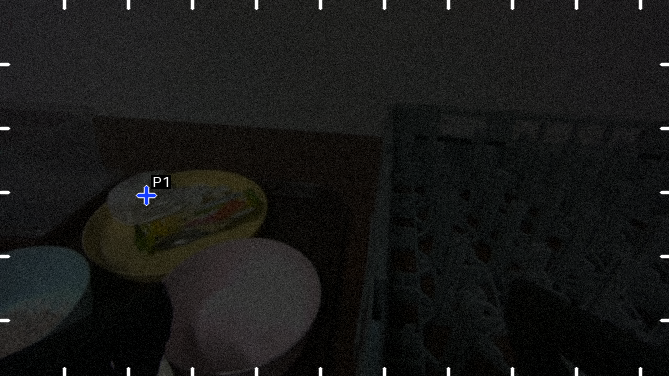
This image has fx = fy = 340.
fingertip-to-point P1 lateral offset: left by 203 mm
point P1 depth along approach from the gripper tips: 258 mm
